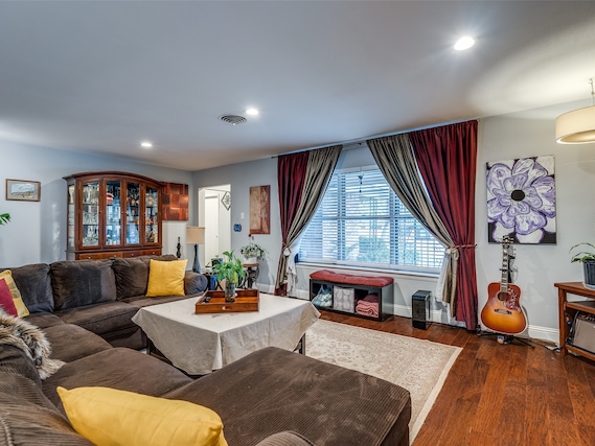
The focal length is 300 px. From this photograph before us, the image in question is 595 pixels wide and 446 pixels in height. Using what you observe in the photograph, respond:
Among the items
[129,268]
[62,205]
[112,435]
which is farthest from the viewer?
[62,205]

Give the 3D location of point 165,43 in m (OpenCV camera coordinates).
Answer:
(-0.84, -1.15, 1.98)

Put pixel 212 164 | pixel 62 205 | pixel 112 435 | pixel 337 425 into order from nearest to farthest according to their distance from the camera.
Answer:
pixel 112 435 → pixel 337 425 → pixel 62 205 → pixel 212 164

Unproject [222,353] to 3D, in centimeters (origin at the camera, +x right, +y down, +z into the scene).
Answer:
(-46, 81, 191)

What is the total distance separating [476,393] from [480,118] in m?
2.77

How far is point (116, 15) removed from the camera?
5.67 ft

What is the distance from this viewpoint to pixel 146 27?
1833mm

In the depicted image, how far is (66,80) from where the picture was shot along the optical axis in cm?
252

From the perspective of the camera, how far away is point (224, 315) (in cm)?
223

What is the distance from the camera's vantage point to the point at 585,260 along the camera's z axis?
2473mm

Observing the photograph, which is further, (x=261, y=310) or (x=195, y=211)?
(x=195, y=211)

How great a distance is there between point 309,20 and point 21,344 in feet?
7.20

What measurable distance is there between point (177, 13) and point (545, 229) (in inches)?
142

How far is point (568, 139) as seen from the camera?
255 centimetres

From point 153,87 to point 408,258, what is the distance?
3.46 m

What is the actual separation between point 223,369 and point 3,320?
3.49ft

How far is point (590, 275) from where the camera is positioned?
2.45 metres

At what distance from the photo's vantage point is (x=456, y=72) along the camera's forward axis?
2.30 metres

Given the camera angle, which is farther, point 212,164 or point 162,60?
point 212,164

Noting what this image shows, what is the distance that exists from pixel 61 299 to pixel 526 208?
4636 mm

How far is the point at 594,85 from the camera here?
8.14ft

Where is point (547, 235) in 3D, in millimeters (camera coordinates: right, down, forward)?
(2505, 126, 2944)

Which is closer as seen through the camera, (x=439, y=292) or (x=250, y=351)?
(x=250, y=351)
